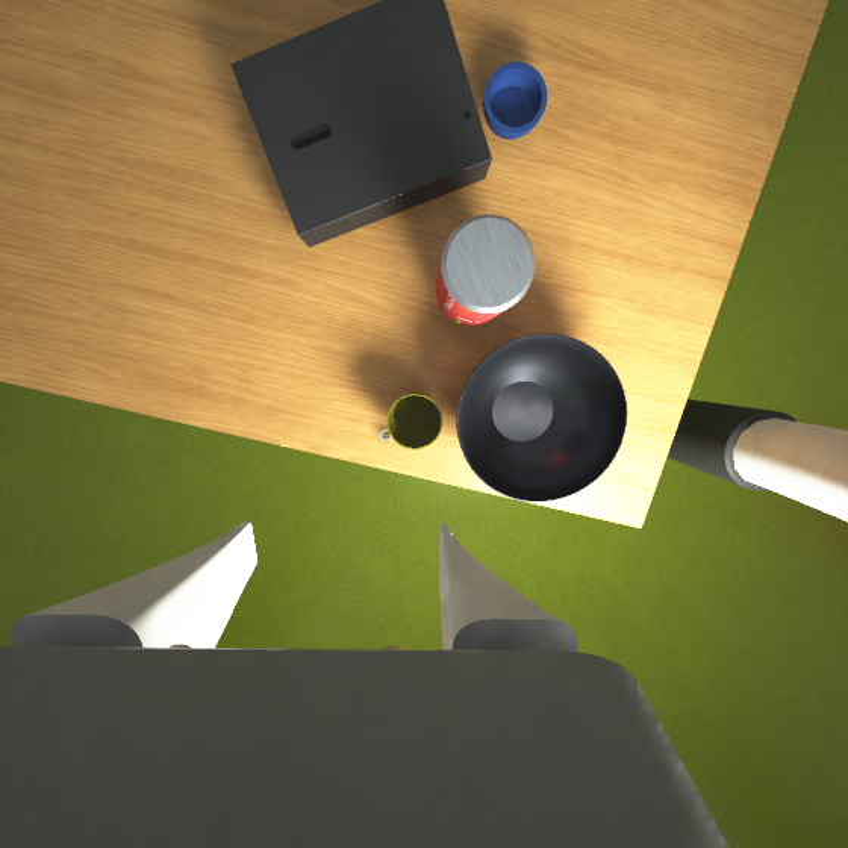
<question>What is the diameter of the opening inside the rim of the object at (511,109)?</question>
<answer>2 in.</answer>
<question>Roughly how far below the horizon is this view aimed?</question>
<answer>81°.</answer>
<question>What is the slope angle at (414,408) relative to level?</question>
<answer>0°.</answer>
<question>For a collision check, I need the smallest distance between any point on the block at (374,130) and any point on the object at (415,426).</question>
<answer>7 in.</answer>
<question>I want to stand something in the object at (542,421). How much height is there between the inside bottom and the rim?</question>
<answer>3 in.</answer>
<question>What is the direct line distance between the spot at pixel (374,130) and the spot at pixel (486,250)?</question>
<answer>7 in.</answer>
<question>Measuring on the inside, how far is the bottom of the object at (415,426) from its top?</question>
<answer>2 in.</answer>
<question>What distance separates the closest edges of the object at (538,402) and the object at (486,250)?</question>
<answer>1 in.</answer>
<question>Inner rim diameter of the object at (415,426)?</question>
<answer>2 in.</answer>
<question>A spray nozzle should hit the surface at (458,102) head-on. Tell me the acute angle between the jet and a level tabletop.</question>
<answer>90°.</answer>
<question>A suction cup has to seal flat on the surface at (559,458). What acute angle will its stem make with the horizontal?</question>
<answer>45°.</answer>
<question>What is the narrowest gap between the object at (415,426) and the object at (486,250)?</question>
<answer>3 in.</answer>
